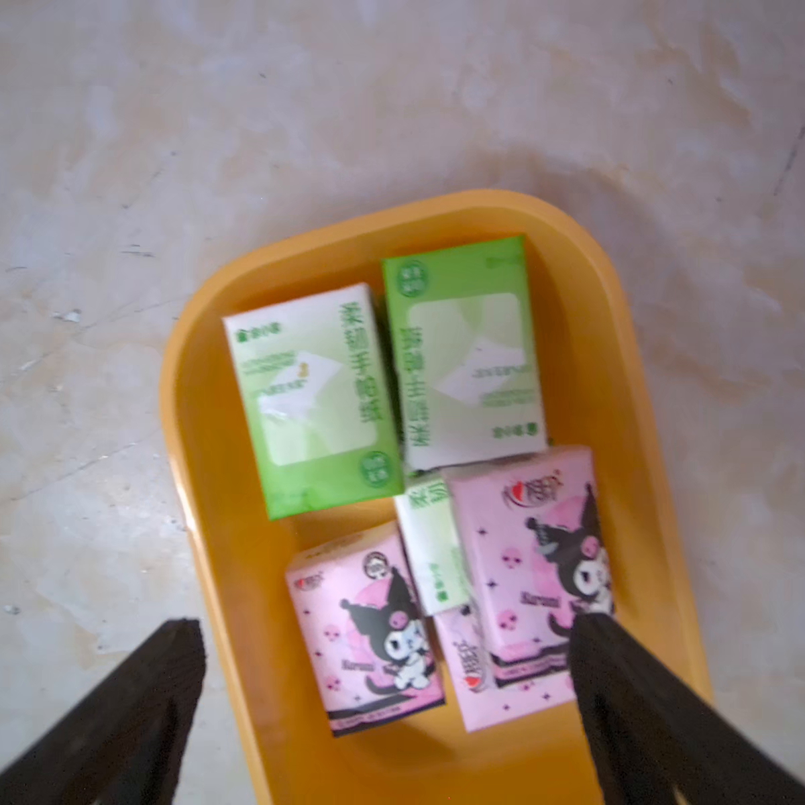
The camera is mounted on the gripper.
<question>What side-to-side motion aligns the claw with the green packet at (306, 345)? [cm]</question>
<answer>left: 2.6 cm</answer>
<question>how far do the fingers have to go forward to get to the pink rectangular tissue packet at (525, 504)
[cm]</question>
<answer>6.7 cm</answer>
<question>Ignoring left-right and up-down, how far ahead of the fingers along the gripper's axis is the green packet at (306, 345)? [cm]</question>
<answer>8.9 cm</answer>
